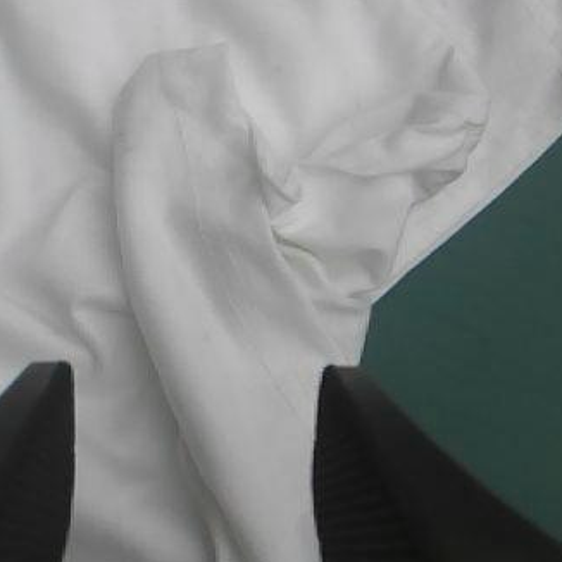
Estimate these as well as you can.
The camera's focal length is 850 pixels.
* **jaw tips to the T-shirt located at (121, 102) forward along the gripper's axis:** 16.1 centimetres
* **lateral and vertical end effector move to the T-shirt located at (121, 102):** 2.2 centimetres left, then 0.7 centimetres up
